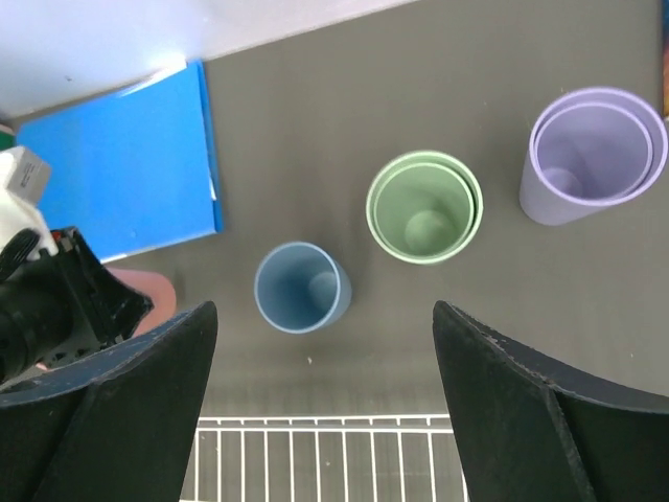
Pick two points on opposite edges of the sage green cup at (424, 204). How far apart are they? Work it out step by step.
Real span: about 8.8 cm
Endpoints: (424, 151), (424, 264)
Apparent span = 264 - 151 = 113 px
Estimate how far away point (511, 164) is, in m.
0.424
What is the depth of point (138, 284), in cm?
40.7
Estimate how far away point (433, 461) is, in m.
0.400
